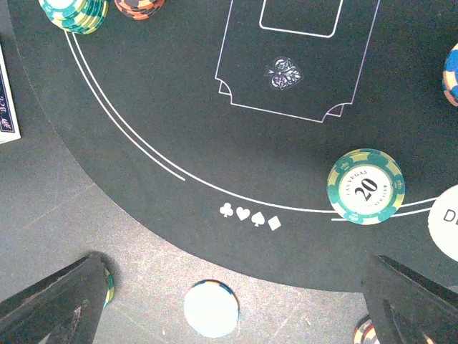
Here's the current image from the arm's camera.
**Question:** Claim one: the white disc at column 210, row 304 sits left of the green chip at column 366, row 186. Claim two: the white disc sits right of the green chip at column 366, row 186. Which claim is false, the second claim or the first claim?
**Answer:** the second claim

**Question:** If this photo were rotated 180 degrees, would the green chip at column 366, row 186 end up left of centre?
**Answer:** yes

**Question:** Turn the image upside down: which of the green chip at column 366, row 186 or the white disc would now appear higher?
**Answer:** the white disc

